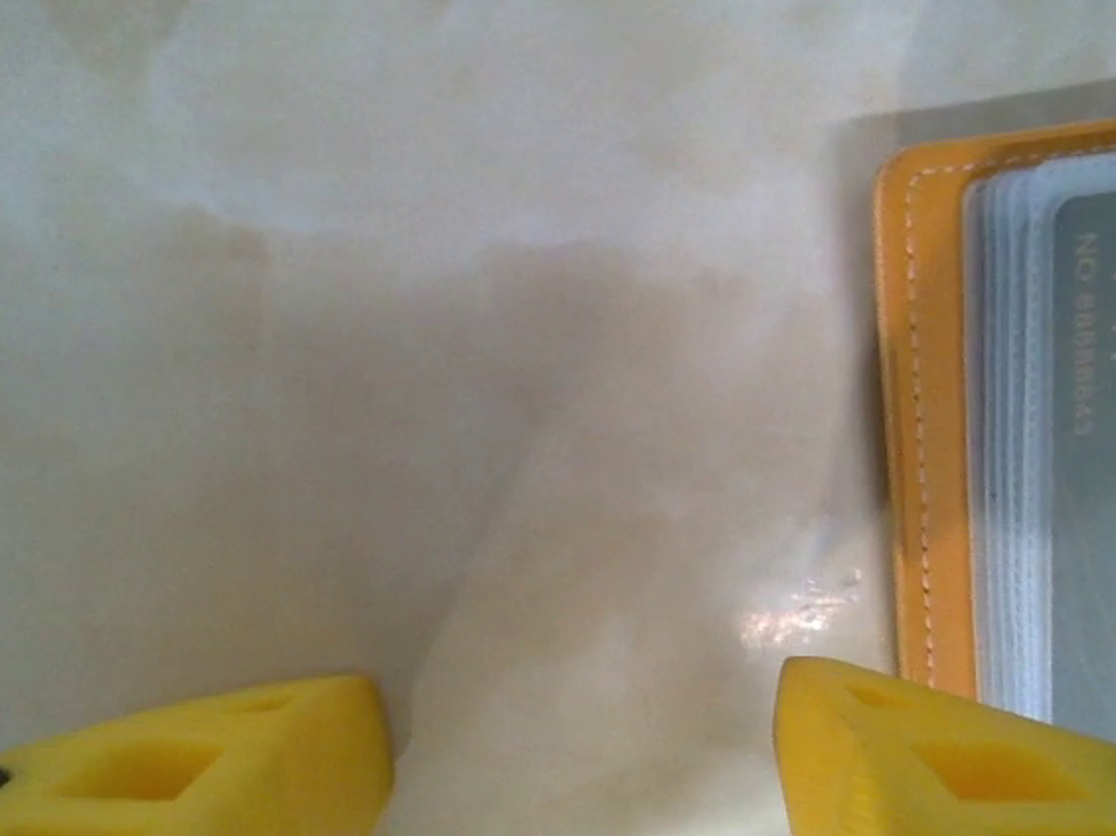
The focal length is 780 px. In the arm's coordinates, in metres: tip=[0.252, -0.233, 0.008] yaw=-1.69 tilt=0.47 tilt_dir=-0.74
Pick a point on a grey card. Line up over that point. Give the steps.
Grey card: at (1099, 443)
Going straight down, the gripper lands at: (559, 683)
Gap right in the picture ≈ 0.068 m
Gap up in the picture ≈ 0.030 m
Picture right, in the arm's axes = (cos(yaw), sin(yaw)) = (cos(-1.69), sin(-1.69)) = (-0.119, -0.993)
Picture up, in the arm's axes = (-sin(yaw), cos(yaw)) = (0.993, -0.119)
Move = gap right · picture right + gap up · picture up = 0.068 · (-0.119, -0.993) + 0.030 · (0.993, -0.119) = (0.022, -0.071) m
New position = tip + move = (0.252, -0.233) + (0.022, -0.071) = (0.274, -0.304) m
Distance to move = √(0.022² + (-0.071)²) = 0.074 m
Lined up before the move (within 0.02 m)? 0.074 ≥ 0.02, so no
